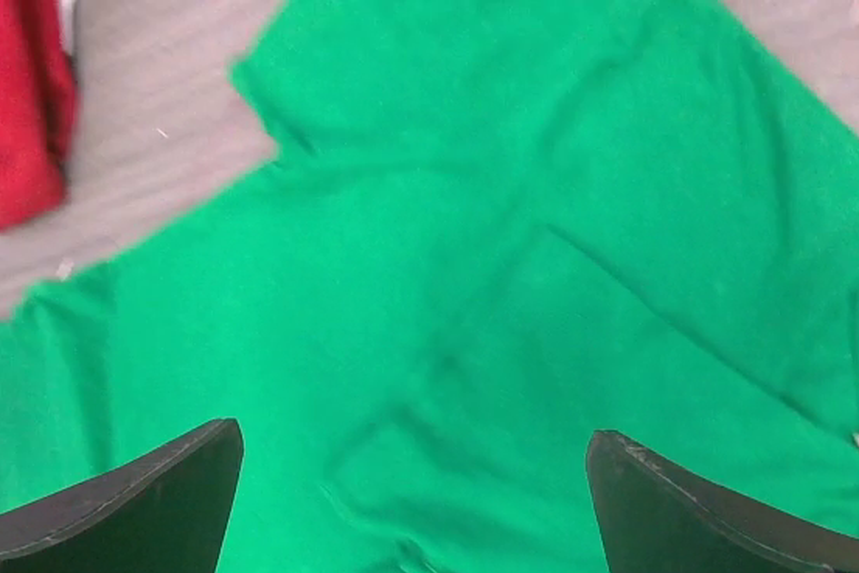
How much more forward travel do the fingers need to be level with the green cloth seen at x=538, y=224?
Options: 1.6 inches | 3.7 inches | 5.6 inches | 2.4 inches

5.6 inches

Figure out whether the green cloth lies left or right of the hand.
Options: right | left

right

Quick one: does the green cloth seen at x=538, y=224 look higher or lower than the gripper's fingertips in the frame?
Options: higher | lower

higher

